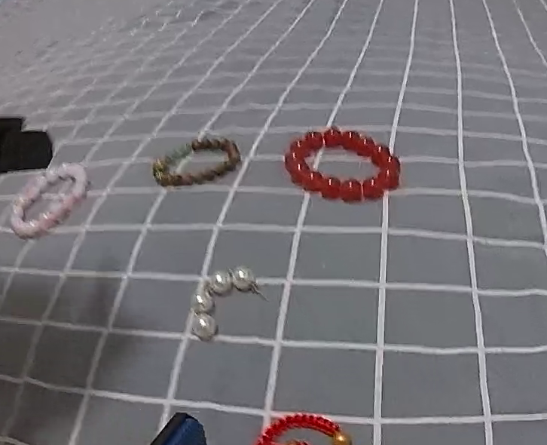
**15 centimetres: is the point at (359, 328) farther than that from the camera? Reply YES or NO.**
YES.

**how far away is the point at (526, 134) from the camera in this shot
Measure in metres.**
About 0.313 metres.

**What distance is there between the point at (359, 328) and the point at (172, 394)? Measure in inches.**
About 3.8 inches.

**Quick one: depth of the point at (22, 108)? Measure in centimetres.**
About 50.2 centimetres.

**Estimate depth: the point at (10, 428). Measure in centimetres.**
About 20.7 centimetres.

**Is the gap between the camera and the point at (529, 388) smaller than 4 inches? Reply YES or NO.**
NO.

